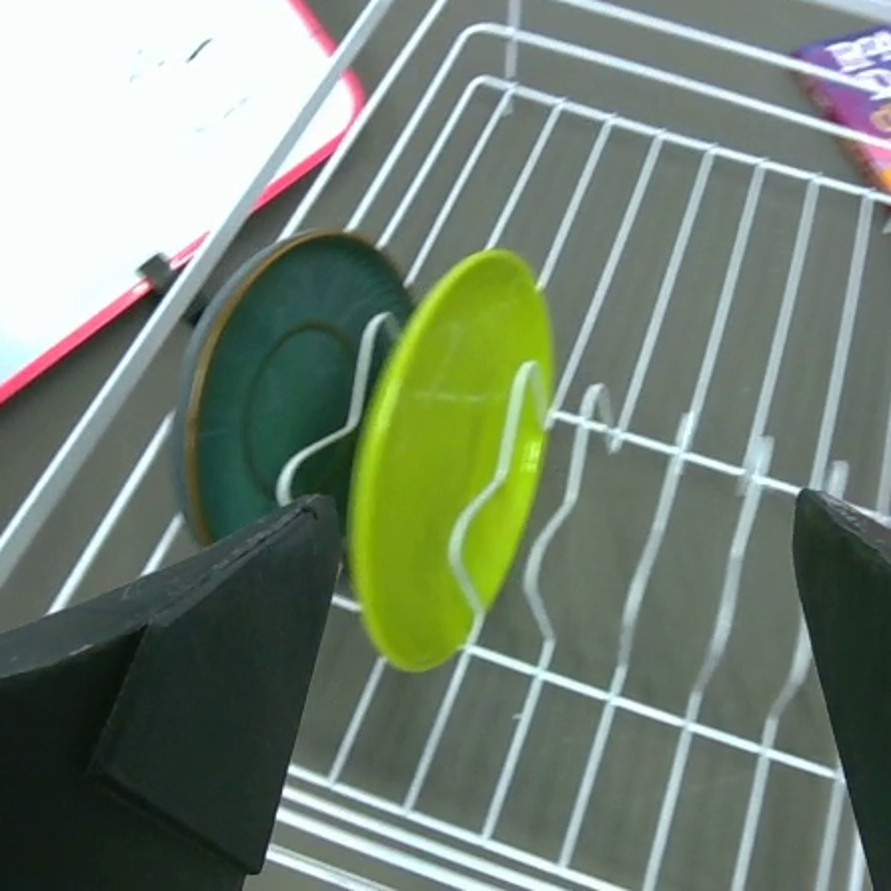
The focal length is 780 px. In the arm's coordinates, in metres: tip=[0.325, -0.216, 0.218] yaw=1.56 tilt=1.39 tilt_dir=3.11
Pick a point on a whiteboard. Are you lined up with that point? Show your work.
Whiteboard: at (103, 81)
Where the gripper would land if lowered straight down: (516, 694)
Offset right in the image ≈ -0.202 m
Offset up in the image ≈ 0.247 m
Image right, in the arm's axes = (cos(yaw), sin(yaw)) = (cos(1.56), sin(1.56)) = (0.011, 1.000)
Image up, in the arm's axes = (-sin(yaw), cos(yaw)) = (-1.000, 0.011)
Move = offset right × image right + offset up × image up = -0.202 × (0.011, 1.000) + 0.247 × (-1.000, 0.011) = (-0.249, -0.199) m
New position = tip + move = (0.325, -0.216) + (-0.249, -0.199) = (0.076, -0.415) m
Length of the move = √((-0.249)² + (-0.199)²) = 0.319 m
Lined up (within 0.02 m)? 0.319 ≥ 0.02, so no
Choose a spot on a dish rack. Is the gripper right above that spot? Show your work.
Dish rack: at (623, 731)
Where the gripper would land if lowered straight down: (516, 694)
Offset right in the image ≈ 0.044 m
Offset up in the image ≈ -0.014 m
Image right, in the arm's axes = (cos(yaw), sin(yaw)) = (cos(1.56), sin(1.56)) = (0.011, 1.000)
Image up, in the arm's axes = (-sin(yaw), cos(yaw)) = (-1.000, 0.011)
Move = offset right × image right + offset up × image up = 0.044 × (0.011, 1.000) + (-0.014) × (-1.000, 0.011) = (0.014, 0.044) m
New position = tip + move = (0.325, -0.216) + (0.014, 0.044) = (0.339, -0.172) m
Length of the move = √(0.014² + 0.044²) = 0.046 m
Lined up (within 0.02 m)? 0.046 ≥ 0.02, so no
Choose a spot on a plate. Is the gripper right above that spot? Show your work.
Plate: at (269, 371)
Where the gripper would land if lowered straight down: (516, 694)
Offset right in the image ≈ -0.090 m
Offset up in the image ≈ 0.082 m
Image right, in the arm's axes = (cos(yaw), sin(yaw)) = (cos(1.56), sin(1.56)) = (0.011, 1.000)
Image up, in the arm's axes = (-sin(yaw), cos(yaw)) = (-1.000, 0.011)
Move = offset right × image right + offset up × image up = -0.090 × (0.011, 1.000) + 0.082 × (-1.000, 0.011) = (-0.083, -0.089) m
New position = tip + move = (0.325, -0.216) + (-0.083, -0.089) = (0.242, -0.305) m
Length of the move = √((-0.083)² + (-0.089)²) = 0.122 m
Lined up (within 0.02 m)? 0.122 ≥ 0.02, so no
